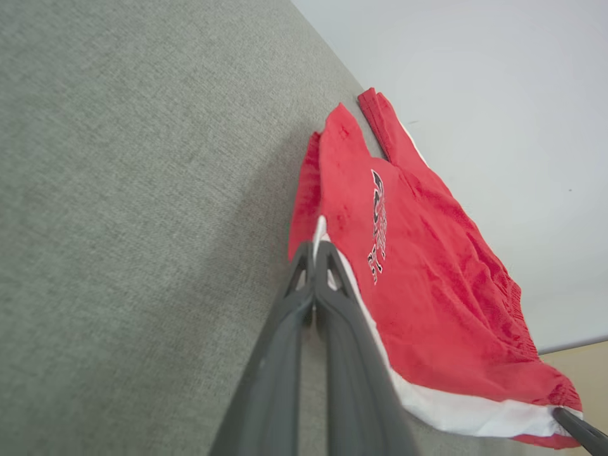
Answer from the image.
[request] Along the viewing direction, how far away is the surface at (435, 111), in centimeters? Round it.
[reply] 59 centimeters
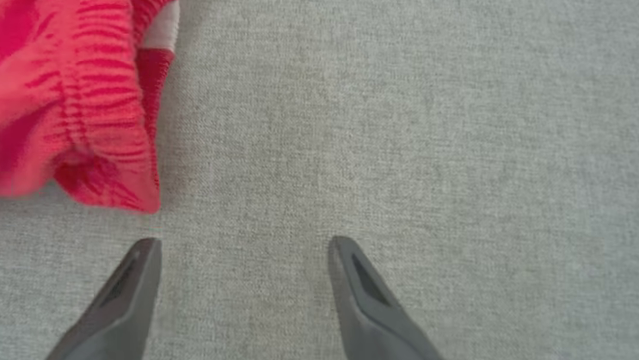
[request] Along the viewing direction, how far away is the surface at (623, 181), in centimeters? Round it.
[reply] 16 centimeters
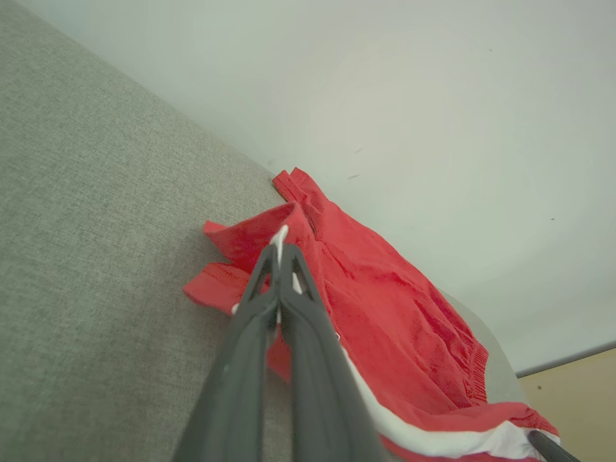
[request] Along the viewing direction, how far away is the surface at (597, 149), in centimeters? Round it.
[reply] 53 centimeters
